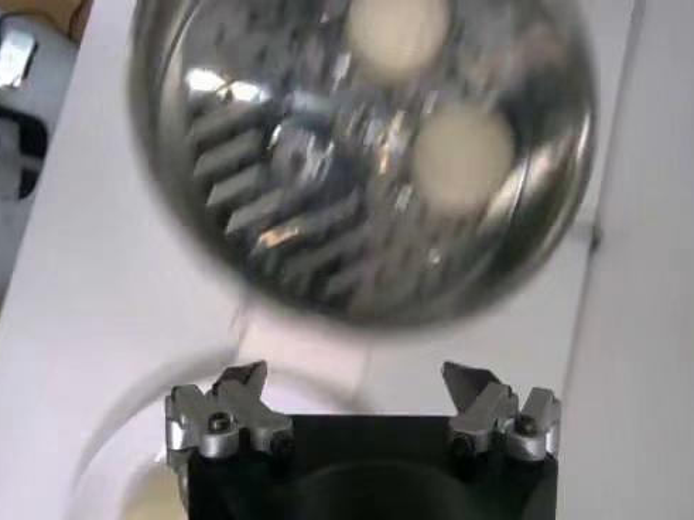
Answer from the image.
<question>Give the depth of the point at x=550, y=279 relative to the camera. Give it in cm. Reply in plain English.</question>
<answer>54.2 centimetres or so.</answer>
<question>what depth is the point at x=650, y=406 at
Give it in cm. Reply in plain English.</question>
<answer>It's roughly 45.1 centimetres from the lens.</answer>
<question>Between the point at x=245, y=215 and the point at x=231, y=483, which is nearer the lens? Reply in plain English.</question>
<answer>The point at x=231, y=483, I think.</answer>
